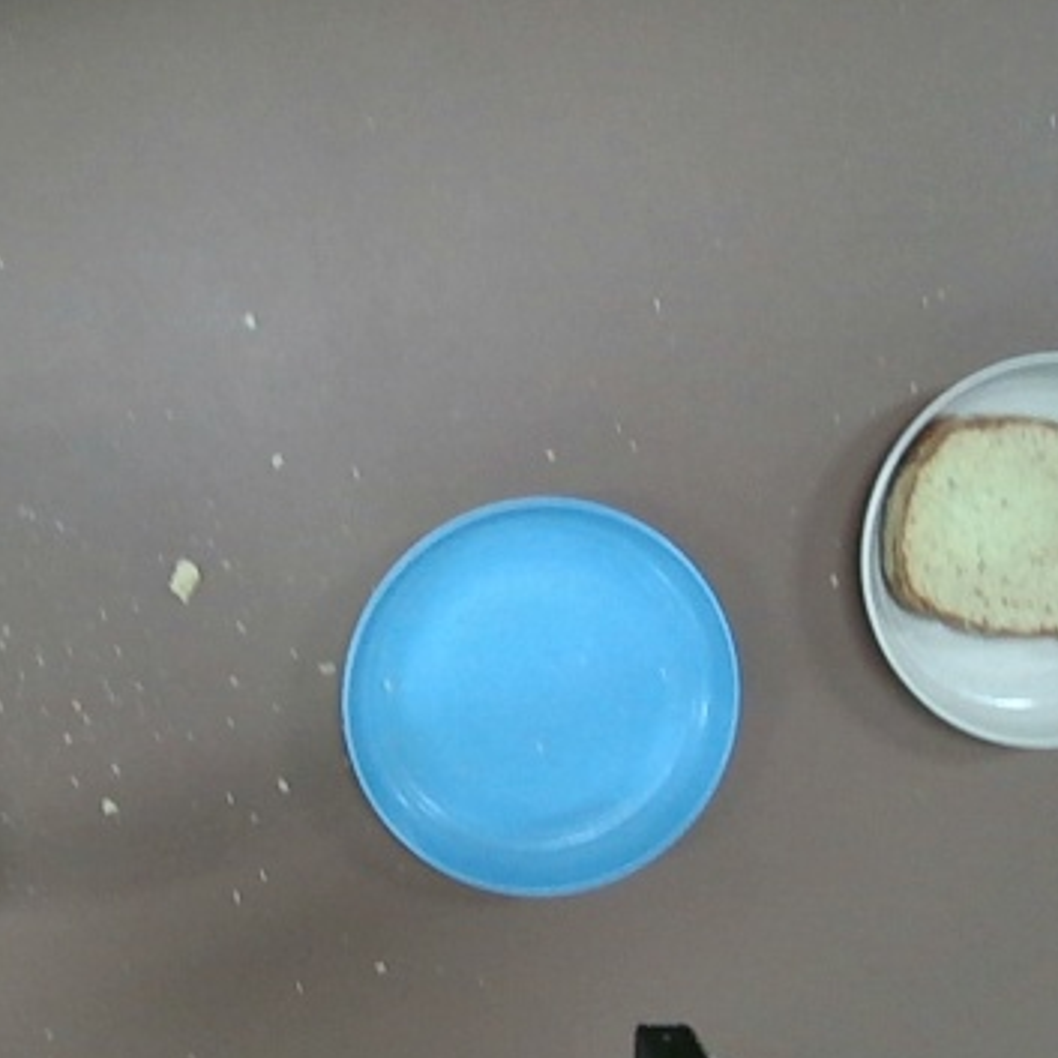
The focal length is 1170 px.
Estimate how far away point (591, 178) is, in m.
0.580
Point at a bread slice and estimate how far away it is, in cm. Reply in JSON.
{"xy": [1023, 520], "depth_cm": 58.6}
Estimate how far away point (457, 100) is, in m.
0.573
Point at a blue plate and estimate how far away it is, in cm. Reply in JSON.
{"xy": [543, 663], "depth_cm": 59.6}
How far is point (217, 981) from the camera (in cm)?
60.8
